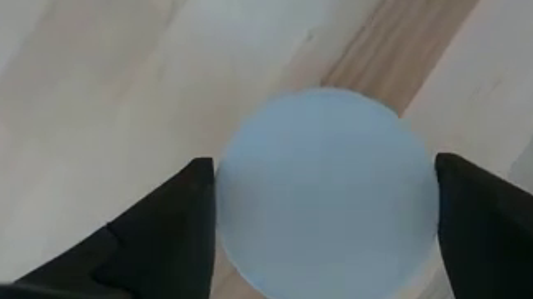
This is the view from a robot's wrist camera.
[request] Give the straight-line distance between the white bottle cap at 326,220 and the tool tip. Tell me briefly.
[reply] Close to 11 mm.
